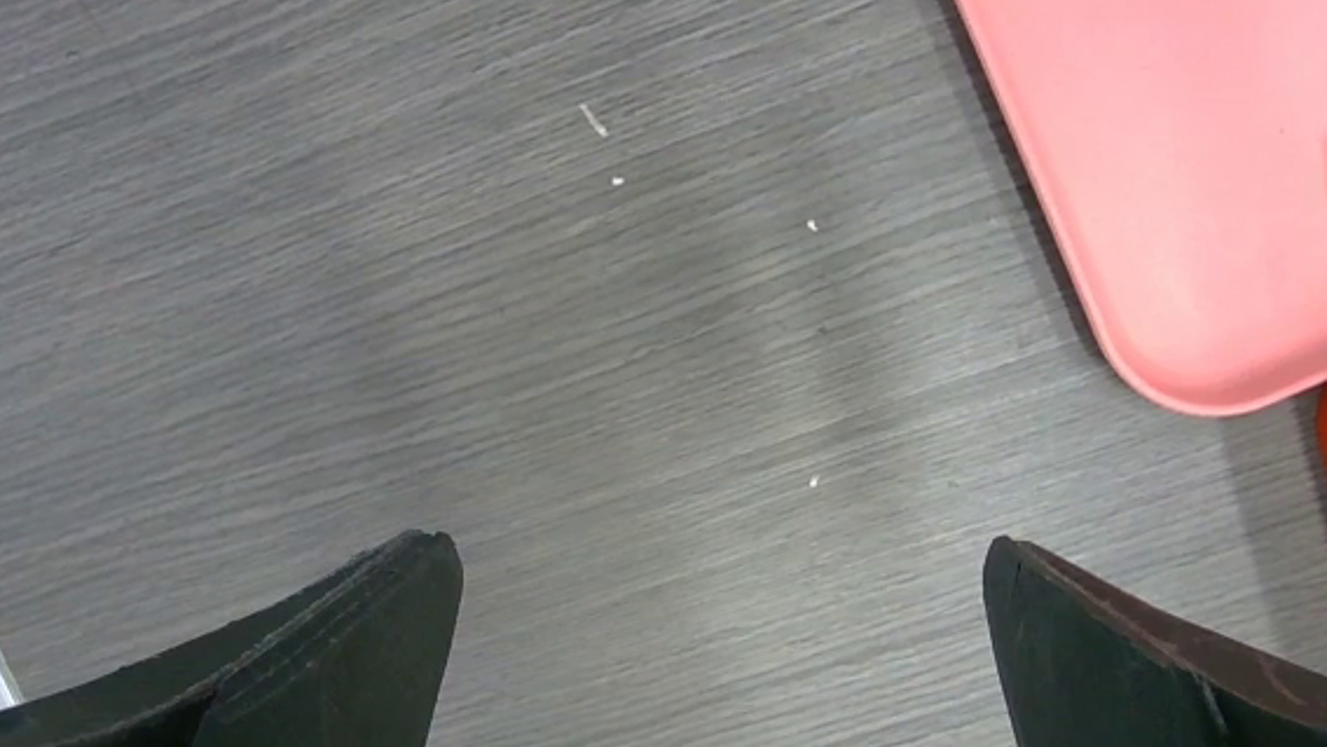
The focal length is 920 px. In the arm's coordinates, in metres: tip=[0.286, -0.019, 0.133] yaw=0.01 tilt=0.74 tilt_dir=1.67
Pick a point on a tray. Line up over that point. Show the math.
Tray: at (1183, 33)
Spot straight below the gripper: (756, 442)
Gap right in the picture ≈ 0.112 m
Gap up in the picture ≈ 0.109 m
Picture right, in the arm's axes = (cos(yaw), sin(yaw)) = (cos(0.01), sin(0.01)) = (1.000, 0.010)
Picture up, in the arm's axes = (-sin(yaw), cos(yaw)) = (-0.010, 1.000)
Move = gap right · picture right + gap up · picture up = 0.112 · (1.000, 0.010) + 0.109 · (-0.010, 1.000) = (0.111, 0.110) m
Target = tip + move = (0.286, -0.019) + (0.111, 0.110) = (0.397, 0.091) m
Length of the move = √(0.111² + 0.110²) = 0.156 m
Lined up before moving (within 0.02 m)? 0.156 ≥ 0.02, so no
